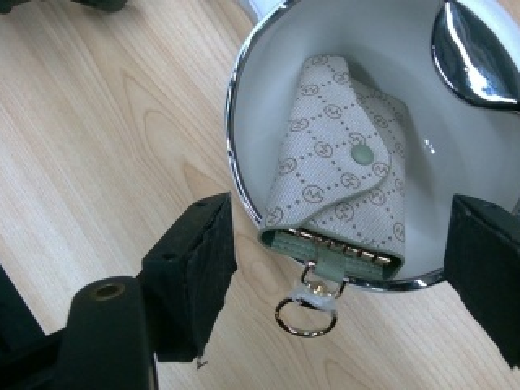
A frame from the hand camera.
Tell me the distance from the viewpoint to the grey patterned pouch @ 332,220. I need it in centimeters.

Looks like 14.3 centimeters.

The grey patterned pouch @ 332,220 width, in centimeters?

About 5.8 centimeters, judging by the image.

